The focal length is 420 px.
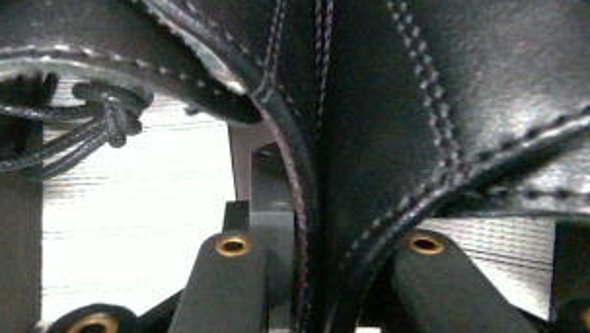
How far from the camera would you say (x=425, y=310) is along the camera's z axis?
6.2 cm

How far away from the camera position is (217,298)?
0.062 meters

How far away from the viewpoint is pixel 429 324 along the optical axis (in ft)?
0.197

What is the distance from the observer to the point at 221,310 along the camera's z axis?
59 mm

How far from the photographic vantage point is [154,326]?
0.208 feet

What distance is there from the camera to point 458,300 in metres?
0.063

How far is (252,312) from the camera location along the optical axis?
5.9 cm
